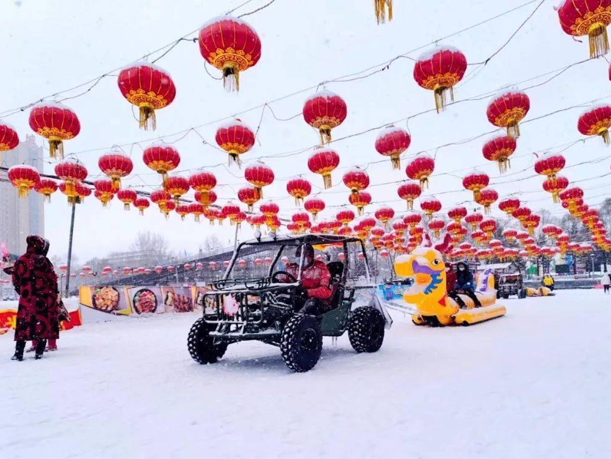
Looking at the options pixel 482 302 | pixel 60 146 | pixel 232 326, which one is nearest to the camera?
pixel 232 326

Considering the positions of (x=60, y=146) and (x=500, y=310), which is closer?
(x=60, y=146)

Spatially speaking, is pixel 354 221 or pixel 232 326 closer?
pixel 232 326

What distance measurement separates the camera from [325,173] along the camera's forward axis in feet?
35.7

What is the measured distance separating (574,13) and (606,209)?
58227 millimetres

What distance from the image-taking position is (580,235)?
44.4 m

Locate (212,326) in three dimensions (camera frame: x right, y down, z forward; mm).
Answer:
(-1366, 1421, 6212)

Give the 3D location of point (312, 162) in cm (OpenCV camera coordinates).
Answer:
(19, -169, 1076)

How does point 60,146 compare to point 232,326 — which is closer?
point 232,326

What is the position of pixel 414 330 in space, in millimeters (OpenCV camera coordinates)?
(2540, 2370, 9888)

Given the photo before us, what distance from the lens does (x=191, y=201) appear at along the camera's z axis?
16852mm

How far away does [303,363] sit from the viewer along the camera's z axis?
17.5ft

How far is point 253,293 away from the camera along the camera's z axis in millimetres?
5454

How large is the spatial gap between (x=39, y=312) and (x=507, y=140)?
34.2 ft

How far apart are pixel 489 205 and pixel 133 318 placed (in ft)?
44.8

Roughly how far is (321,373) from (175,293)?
540 inches

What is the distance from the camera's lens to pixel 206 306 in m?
6.13

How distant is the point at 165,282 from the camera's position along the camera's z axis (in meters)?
38.2

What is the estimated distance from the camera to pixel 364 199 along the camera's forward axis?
49.1ft

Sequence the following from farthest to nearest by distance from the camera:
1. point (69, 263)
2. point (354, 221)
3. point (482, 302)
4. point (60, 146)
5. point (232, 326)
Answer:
point (354, 221) → point (69, 263) → point (482, 302) → point (60, 146) → point (232, 326)

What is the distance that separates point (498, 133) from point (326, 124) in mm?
4675

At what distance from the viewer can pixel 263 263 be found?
40.6 metres

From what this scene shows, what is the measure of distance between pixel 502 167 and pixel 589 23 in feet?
17.5
